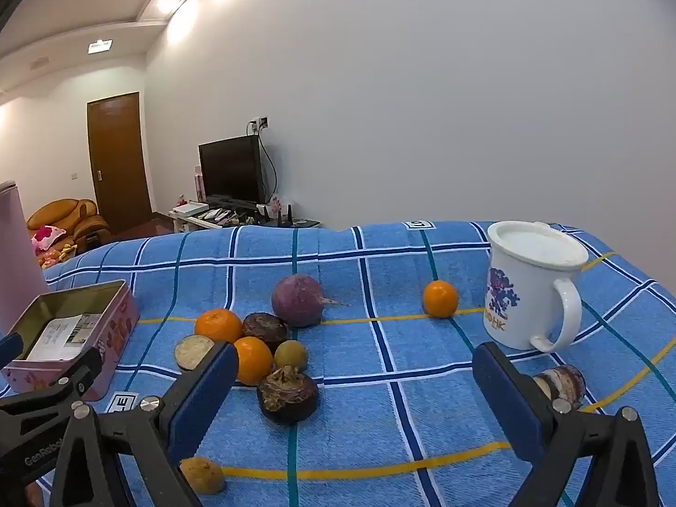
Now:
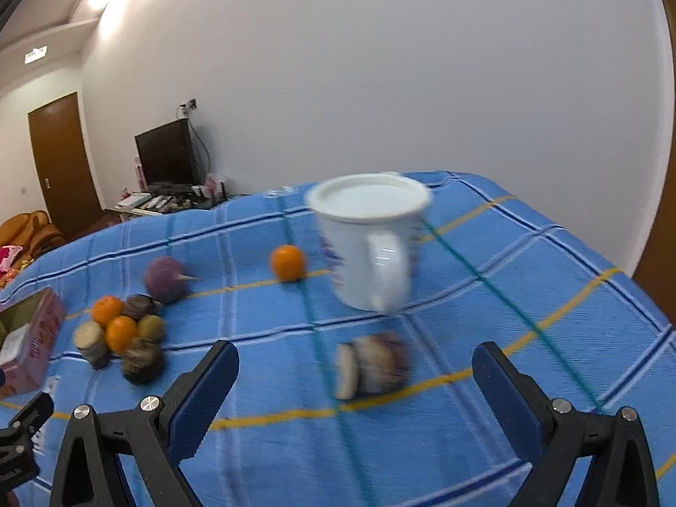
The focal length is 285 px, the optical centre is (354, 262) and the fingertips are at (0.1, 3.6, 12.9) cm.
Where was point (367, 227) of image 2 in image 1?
[555, 272]
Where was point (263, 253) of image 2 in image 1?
[406, 285]
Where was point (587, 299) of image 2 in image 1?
out of view
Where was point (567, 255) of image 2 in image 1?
[665, 305]
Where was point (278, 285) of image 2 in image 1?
[428, 320]
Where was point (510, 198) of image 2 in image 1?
[613, 253]
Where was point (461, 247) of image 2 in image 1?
[586, 296]
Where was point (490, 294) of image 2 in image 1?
[612, 337]
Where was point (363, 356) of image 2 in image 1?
[557, 386]
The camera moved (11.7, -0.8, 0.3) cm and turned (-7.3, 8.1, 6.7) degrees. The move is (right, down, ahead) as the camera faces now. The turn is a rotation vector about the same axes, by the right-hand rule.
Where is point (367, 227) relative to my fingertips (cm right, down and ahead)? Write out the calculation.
Match in image 1: (555, 272)
Lens distortion: too large to triangulate
Estimated depth: about 19.2 cm
Right of the camera = (x - centre x) * depth / focal length = (367 - 354) * 19.2 / 285 = 0.9 cm
Down from the camera = (y - centre y) * depth / focal length = (227 - 262) * 19.2 / 285 = -2.4 cm
Offset = (right, down, depth) - fingertips = (0.9, -2.4, 19.2) - (0.1, 3.6, 12.9) = (0.8, -6.0, 6.3) cm
Is that point where the fingertips would close? no
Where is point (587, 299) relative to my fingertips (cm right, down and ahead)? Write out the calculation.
Match in image 1: out of view, so can't triangulate
Estimated depth: about 16.4 cm
Right of the camera: about 18.0 cm
Down from the camera: about 2.9 cm
Offset = (right, down, depth) - fingertips = (18.0, 2.9, 16.4) - (0.1, 3.6, 12.9) = (17.9, -0.7, 3.5) cm
Is that point where the fingertips would close? no
